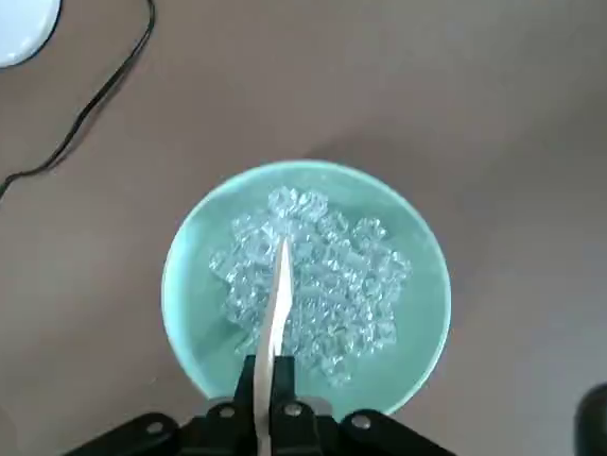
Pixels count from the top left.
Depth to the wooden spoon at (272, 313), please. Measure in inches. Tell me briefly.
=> Around 6.5 in.
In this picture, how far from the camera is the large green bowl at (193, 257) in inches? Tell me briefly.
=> About 12.0 in from the camera.
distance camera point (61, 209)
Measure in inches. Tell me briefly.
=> Roughly 15.0 in.
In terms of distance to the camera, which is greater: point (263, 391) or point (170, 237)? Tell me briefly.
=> Point (170, 237), I'd say.
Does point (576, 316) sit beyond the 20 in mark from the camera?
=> no
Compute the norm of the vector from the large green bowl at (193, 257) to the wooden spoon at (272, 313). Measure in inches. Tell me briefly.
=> Looks like 6.2 in.
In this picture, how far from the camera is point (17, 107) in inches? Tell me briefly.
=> Somewhere near 14.4 in.
